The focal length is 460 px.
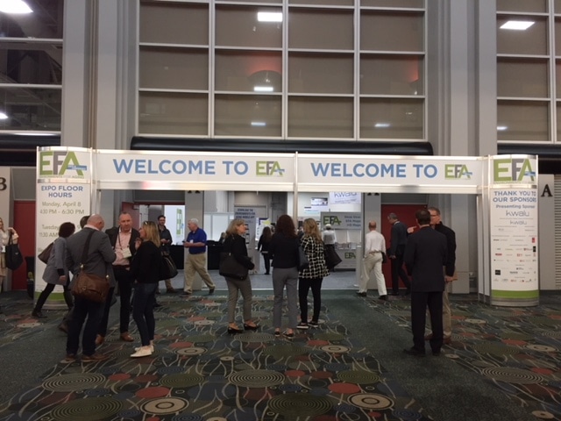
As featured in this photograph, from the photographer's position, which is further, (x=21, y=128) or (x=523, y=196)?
(x=21, y=128)

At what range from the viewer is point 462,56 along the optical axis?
31.6 ft

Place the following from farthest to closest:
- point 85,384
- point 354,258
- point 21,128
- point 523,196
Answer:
point 354,258, point 21,128, point 523,196, point 85,384

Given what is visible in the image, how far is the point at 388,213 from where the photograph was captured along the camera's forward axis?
10.3 m

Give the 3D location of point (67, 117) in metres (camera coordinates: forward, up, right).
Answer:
(8.96, 1.81, -4.12)

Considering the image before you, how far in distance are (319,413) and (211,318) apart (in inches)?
143

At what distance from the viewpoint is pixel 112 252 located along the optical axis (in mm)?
4730

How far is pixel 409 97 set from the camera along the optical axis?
34.3ft

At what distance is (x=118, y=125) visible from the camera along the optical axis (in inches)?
368

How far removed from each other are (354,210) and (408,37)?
5.97 m

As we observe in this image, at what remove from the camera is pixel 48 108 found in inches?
395

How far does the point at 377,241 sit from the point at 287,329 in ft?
11.6

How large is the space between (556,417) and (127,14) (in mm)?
9950

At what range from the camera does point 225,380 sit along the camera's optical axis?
163 inches

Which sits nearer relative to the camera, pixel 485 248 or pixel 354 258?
pixel 485 248

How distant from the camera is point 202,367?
14.8 feet

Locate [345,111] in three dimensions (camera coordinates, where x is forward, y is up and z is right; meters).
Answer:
(10.43, 2.23, 1.47)

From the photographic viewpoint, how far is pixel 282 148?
379 inches

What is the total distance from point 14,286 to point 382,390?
8544 millimetres

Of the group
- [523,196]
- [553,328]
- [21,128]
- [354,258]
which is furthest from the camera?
[354,258]

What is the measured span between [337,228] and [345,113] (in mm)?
4534

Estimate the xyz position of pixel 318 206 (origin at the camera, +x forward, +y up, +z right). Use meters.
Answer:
(19.03, 0.16, 1.57)

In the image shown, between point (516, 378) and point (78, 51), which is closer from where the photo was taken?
point (516, 378)
